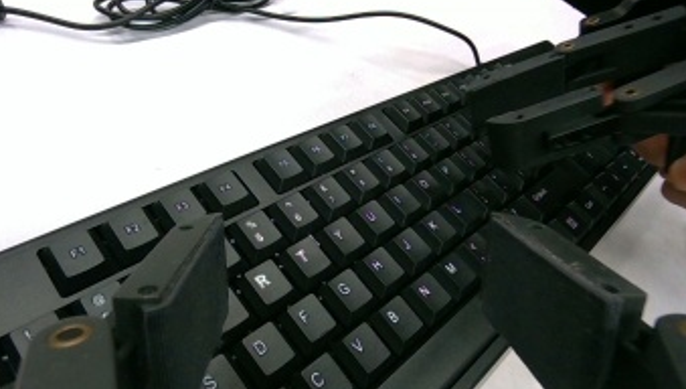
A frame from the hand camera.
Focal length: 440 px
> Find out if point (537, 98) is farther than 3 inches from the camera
Yes
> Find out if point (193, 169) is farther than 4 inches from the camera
Yes
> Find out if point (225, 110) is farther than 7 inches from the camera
Yes
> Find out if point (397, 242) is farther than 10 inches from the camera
No
